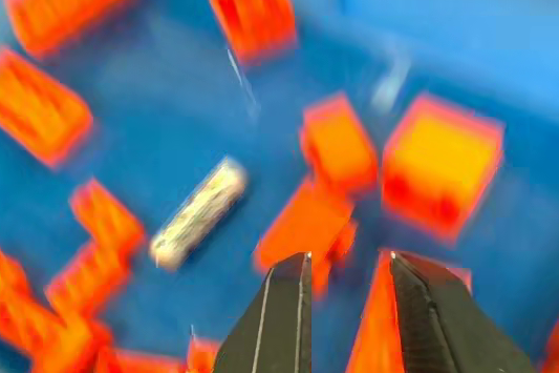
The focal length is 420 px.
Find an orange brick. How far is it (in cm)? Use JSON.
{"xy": [25, 102], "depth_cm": 19.8}
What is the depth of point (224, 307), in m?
0.16
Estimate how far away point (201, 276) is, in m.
0.16
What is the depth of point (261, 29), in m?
0.20
